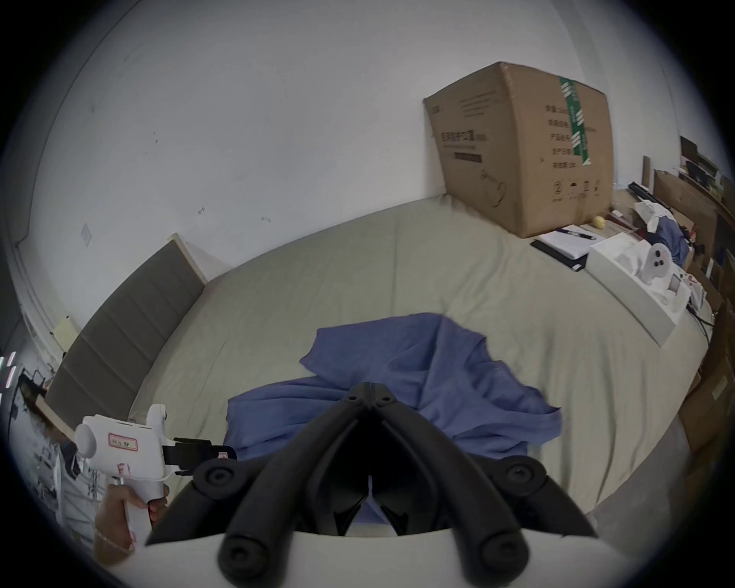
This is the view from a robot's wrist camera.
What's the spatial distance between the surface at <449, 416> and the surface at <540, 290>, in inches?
12.8 inches.
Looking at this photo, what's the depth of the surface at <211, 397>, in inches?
15.4 inches.
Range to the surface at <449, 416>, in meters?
0.238 meters.
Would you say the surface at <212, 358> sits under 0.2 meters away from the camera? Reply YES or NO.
NO.
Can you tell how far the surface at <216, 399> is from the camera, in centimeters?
38.6 centimeters.
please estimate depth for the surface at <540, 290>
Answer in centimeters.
35.8 centimeters.
